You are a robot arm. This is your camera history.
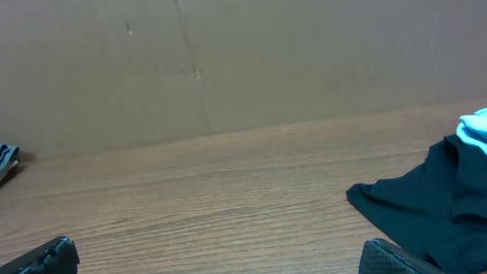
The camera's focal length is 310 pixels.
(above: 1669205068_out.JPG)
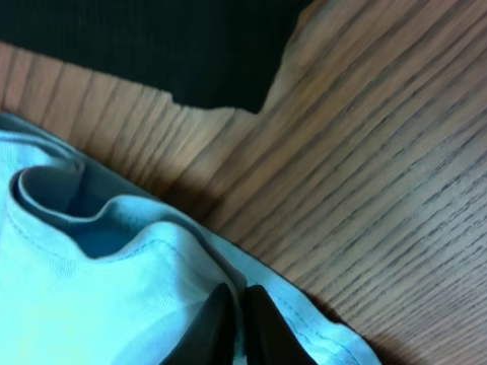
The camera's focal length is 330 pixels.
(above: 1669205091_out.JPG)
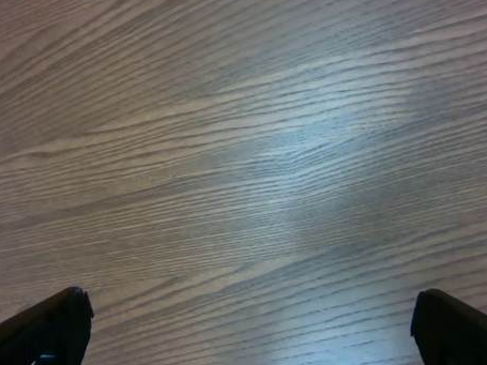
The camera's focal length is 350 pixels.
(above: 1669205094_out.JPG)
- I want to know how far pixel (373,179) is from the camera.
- 0.294 meters.
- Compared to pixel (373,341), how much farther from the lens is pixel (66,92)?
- 0.068 meters.
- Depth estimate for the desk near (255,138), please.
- 0.318 meters.
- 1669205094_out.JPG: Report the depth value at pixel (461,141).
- 0.276 meters.
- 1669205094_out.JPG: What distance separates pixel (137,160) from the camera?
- 0.348 meters.
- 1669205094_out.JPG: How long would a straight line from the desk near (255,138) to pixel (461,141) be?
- 0.172 meters.
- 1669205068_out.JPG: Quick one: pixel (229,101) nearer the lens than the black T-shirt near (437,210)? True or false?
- False.
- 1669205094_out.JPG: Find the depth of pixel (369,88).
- 0.292 meters.
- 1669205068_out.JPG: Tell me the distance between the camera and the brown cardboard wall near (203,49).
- 0.562 meters.
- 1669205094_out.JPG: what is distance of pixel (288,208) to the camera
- 0.313 meters.
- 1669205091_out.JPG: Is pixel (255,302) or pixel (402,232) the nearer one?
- Pixel (255,302).
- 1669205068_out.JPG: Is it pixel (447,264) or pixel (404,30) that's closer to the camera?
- Pixel (447,264).
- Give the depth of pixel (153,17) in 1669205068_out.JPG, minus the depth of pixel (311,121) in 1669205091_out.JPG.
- 0.422 meters.
